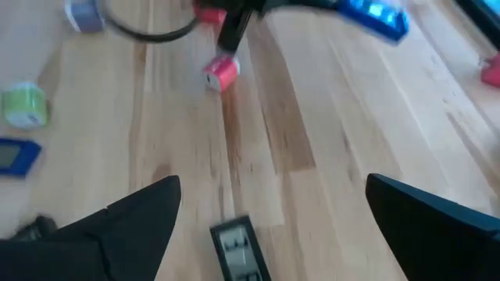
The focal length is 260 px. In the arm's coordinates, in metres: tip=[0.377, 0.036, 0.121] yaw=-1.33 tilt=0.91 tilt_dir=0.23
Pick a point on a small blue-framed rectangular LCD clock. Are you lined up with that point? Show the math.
Small blue-framed rectangular LCD clock: pixel (19, 151)
Where the gripper would land if lowered straight down: (265, 239)
Error right in the picture ≈ -0.226 m
Error up in the picture ≈ 0.070 m
Picture right, in the arm's axes = (cos(yaw), sin(yaw)) = (cos(-1.33), sin(-1.33)) = (0.238, -0.971)
Picture up, in the arm's axes = (-sin(yaw), cos(yaw)) = (0.971, 0.238)
Move = error right · picture right + error up · picture up = -0.226 · (0.238, -0.971) + 0.070 · (0.971, 0.238) = (0.014, 0.236) m
New position = tip + move = (0.377, 0.036) + (0.014, 0.236) = (0.391, 0.272) m
Distance to move = √(0.014² + 0.236²) = 0.236 m
Lined up (within 0.02 m)? 0.236 ≥ 0.02, so no
